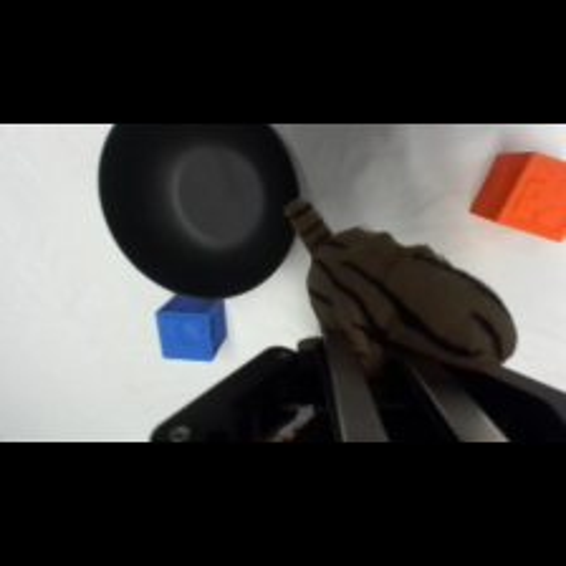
### please estimate depth for the black bowl at (203, 208)
In centimetres, please.
32.0 cm

### Tell me the distance between the camera and point (49, 256). In centimetres, please.
36.0 cm

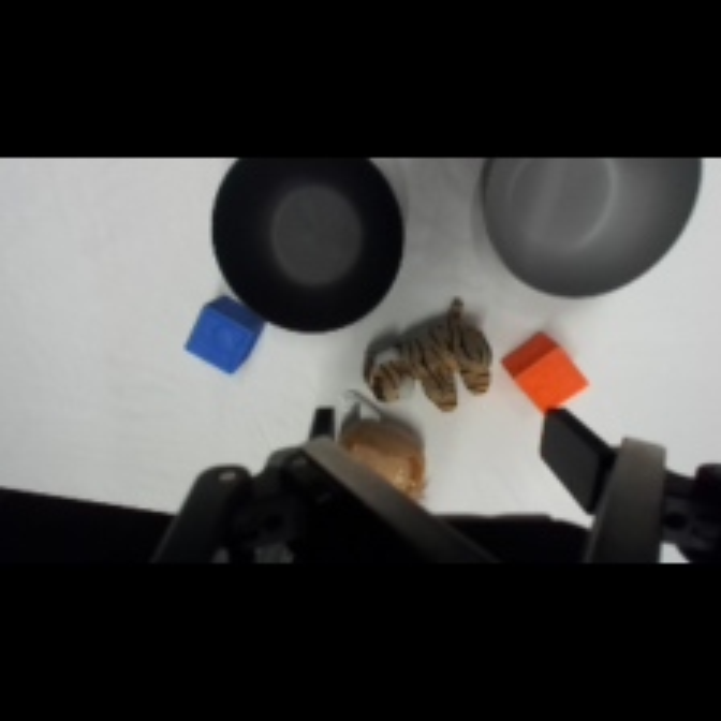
### please estimate depth for point (477, 458)
In centimetres, please.
48.9 cm

### Tell me the distance between the camera and the grey bowl at (590, 220). In centimetres, please.
39.2 cm

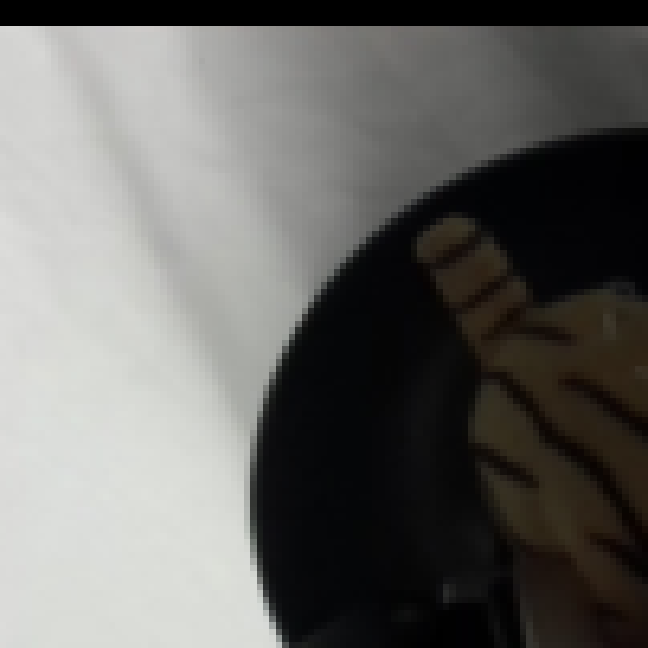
### please estimate depth for point (407, 388)
In centimetres, please.
21.9 cm

### Tell me the distance between the camera and the black bowl at (336, 484). In centimetres, please.
20.5 cm

